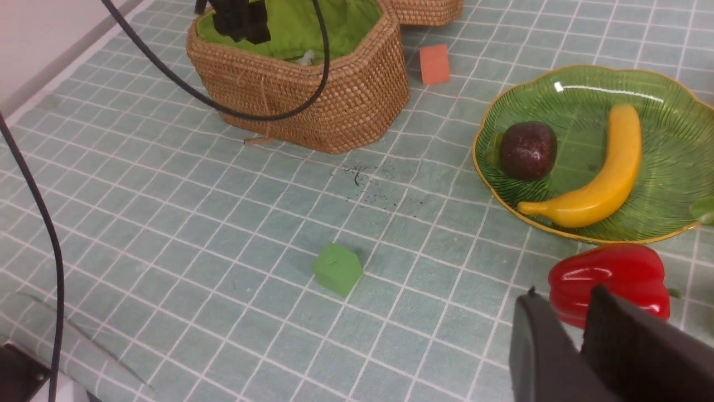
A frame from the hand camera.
Work out how far the small green block is from the camera's viewpoint.
A) 0.255 metres
B) 0.503 metres
C) 0.130 metres
B
How wide should I open the fingers to get around the small green block?
A) 0.014 metres
B) 0.026 metres
C) 0.008 metres
D) 0.048 metres
D
What's the z-distance of the wicker basket @ (259, 84) from the camera?
A) 0.288 metres
B) 0.587 metres
C) 0.411 metres
B
